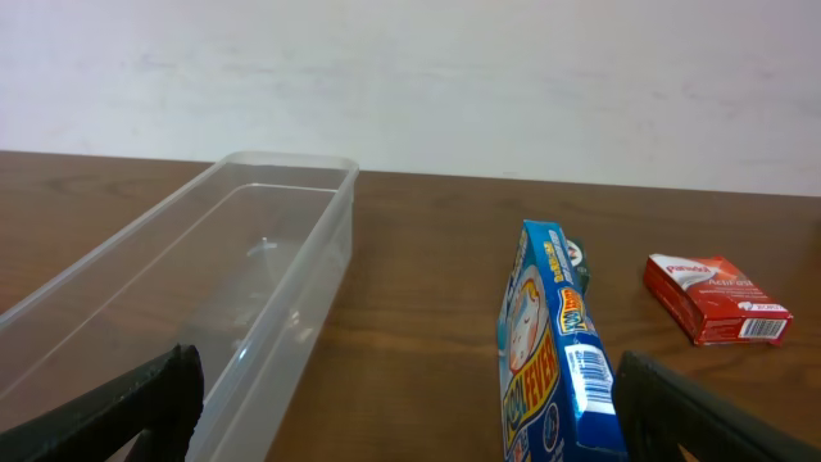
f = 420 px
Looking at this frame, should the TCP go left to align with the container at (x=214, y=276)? Yes.
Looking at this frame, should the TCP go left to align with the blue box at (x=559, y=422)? No.
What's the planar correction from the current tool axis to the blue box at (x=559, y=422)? Right by 5.4 centimeters, then down by 5.1 centimeters.
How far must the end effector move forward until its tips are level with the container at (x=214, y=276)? 25.0 centimeters.
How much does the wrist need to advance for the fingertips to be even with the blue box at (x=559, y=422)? 3.2 centimeters.
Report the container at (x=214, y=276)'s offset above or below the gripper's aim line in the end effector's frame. Down by 12.3 centimeters.
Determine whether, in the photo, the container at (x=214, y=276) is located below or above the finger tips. Above.
